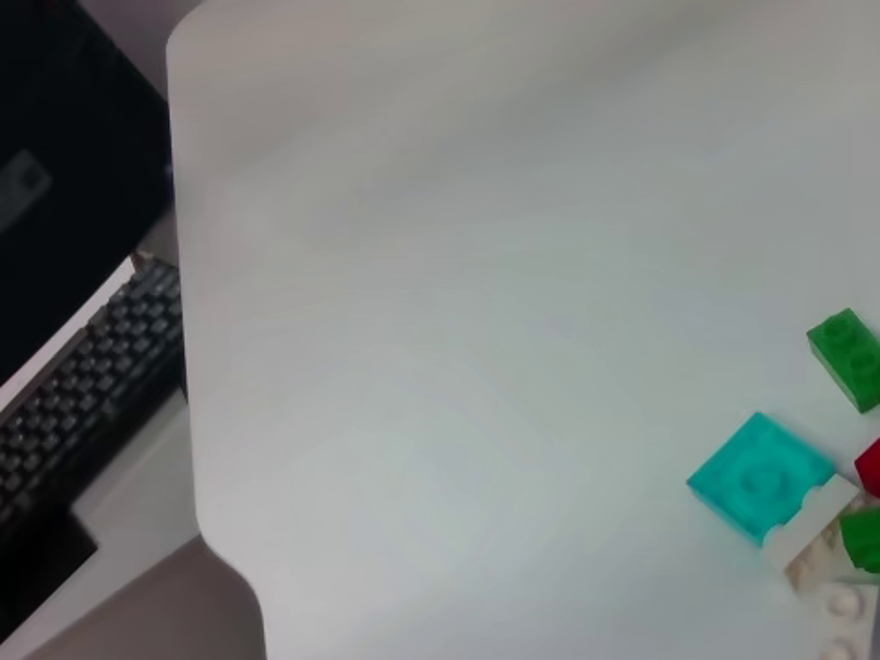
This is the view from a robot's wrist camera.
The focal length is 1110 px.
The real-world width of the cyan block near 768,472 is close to 32 mm.
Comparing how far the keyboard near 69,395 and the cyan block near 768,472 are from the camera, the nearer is the cyan block.
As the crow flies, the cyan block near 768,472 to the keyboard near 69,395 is 678 mm.
